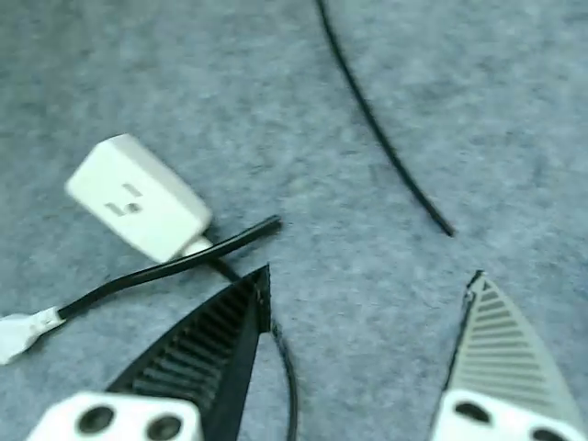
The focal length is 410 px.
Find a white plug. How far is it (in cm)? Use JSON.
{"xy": [21, 330], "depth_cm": 20.3}
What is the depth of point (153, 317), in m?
0.195
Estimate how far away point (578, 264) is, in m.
0.155
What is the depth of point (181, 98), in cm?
16.8
